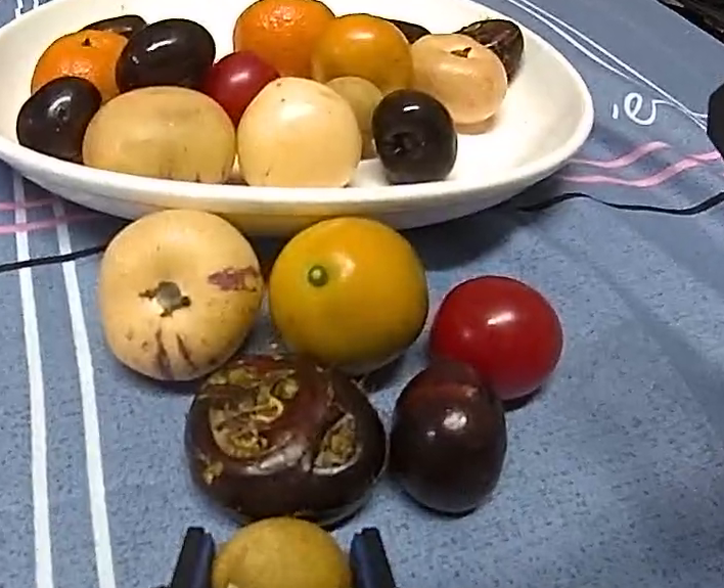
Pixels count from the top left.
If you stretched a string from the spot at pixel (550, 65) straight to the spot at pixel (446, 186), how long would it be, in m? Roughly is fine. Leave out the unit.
0.15
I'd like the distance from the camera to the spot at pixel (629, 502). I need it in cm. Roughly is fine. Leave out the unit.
13
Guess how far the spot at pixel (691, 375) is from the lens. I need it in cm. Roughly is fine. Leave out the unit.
17
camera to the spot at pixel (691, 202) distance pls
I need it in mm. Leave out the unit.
233
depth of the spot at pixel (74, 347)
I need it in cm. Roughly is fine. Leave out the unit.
15
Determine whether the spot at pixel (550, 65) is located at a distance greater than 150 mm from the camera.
Yes
